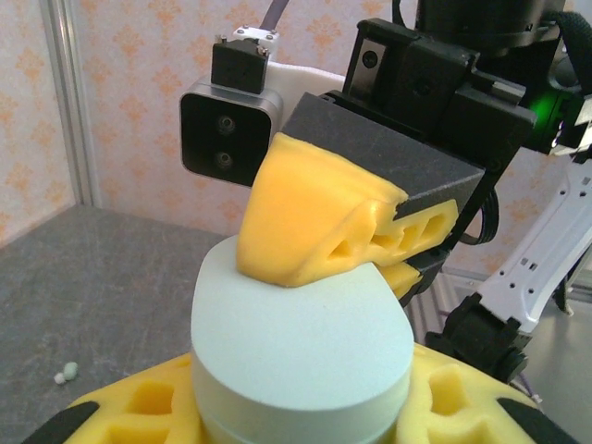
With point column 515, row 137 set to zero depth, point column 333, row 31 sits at 19.6 inches.
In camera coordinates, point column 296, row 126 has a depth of 3.6 inches.
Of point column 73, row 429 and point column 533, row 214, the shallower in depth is point column 73, row 429.
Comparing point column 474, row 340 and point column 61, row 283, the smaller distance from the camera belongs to point column 474, row 340.
